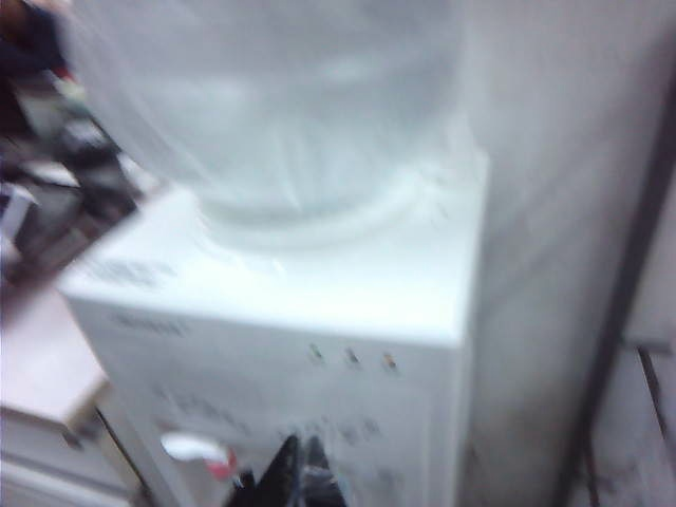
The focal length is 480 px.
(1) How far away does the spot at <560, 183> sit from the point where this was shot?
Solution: 50.1 centimeters
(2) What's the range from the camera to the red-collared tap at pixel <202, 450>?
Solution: 41.3 centimeters
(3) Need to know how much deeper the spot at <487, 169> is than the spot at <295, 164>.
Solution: 16.8 centimeters
